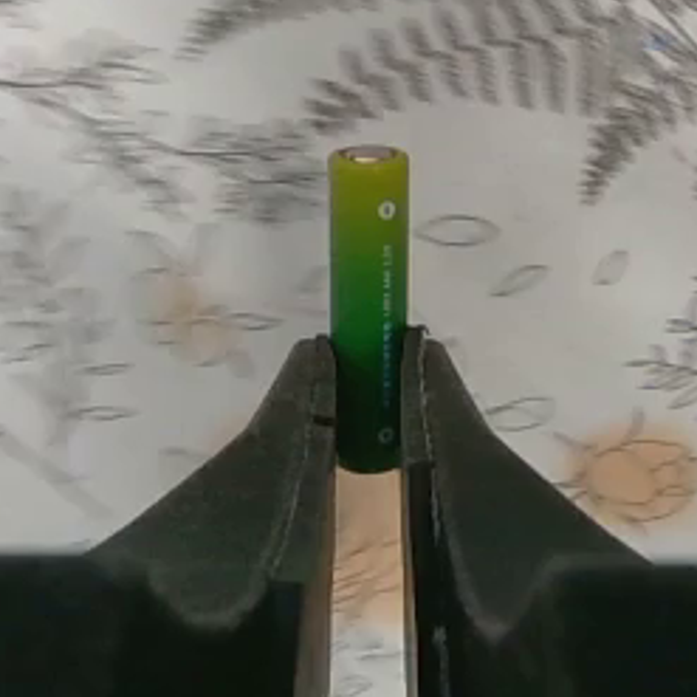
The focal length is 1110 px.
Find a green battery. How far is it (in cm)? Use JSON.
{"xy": [371, 280], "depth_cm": 13.7}
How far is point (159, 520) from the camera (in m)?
0.087
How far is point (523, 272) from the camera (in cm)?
18.1
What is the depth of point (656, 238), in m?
0.180
